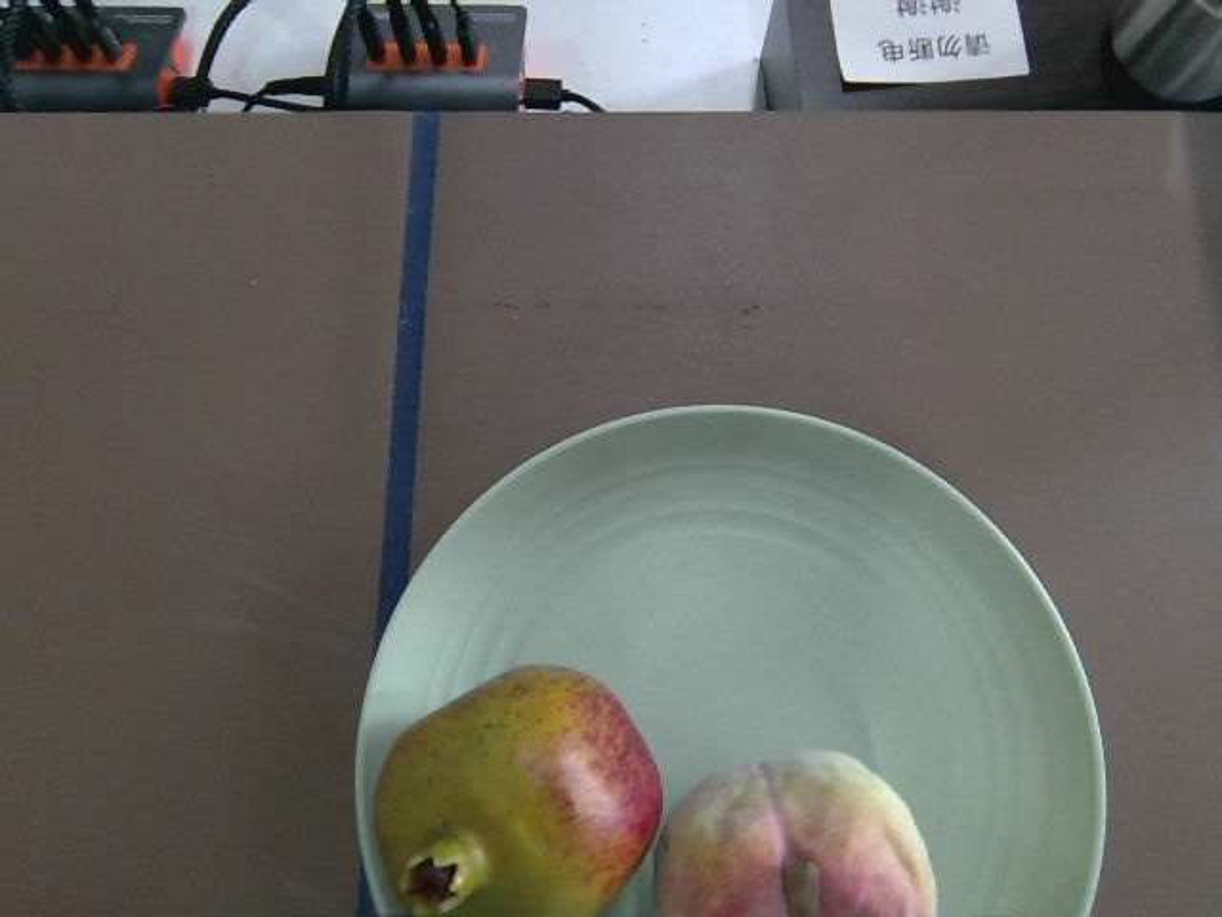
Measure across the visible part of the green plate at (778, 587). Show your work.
Real span ≈ 21.4 cm
Opposite edges: (377, 658), (1080, 663)
Apparent span = √((1080 − 377)² + (663 − 658)²) = 703 px
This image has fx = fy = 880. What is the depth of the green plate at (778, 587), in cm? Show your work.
Distance from the camera = focal length × real span / apparent span = 880 × 21.4 / 703 = 26.8 cm
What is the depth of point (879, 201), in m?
0.327
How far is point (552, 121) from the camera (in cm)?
33.7
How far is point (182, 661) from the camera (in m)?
0.306
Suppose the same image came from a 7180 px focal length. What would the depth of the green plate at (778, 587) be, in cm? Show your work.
Distance from the camera = focal length × real span / apparent span = 7180 × 21.4 / 703 = 218.6 cm
